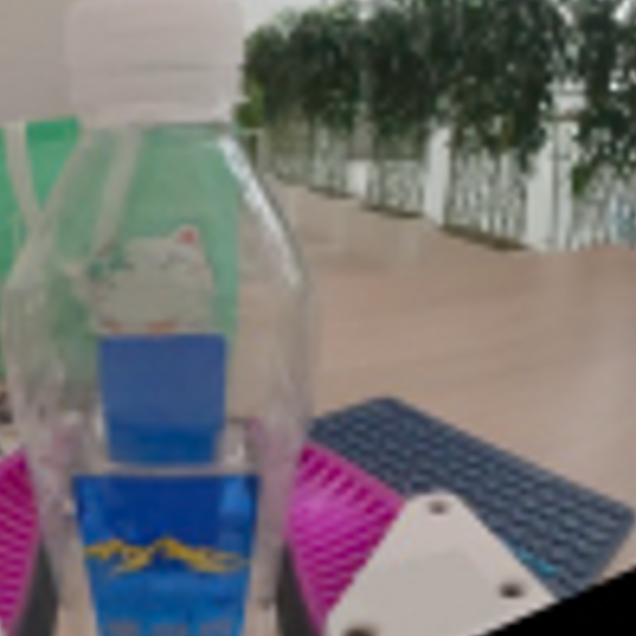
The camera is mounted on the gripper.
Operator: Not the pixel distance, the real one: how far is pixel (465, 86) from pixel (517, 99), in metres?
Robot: 0.37 m
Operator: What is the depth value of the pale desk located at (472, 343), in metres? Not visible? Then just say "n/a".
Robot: 0.67 m
